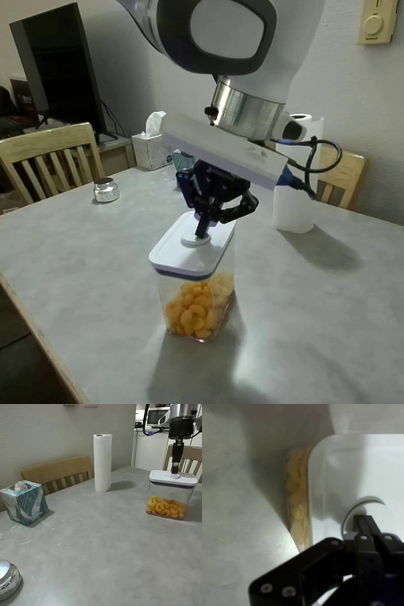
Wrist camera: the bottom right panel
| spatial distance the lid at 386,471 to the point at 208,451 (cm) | 23.1 |
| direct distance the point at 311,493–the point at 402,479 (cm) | 8.4 |
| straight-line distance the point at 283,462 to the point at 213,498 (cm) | 10.9 |
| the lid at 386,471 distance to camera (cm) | 16.9 |
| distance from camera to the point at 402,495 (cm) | 17.9 |
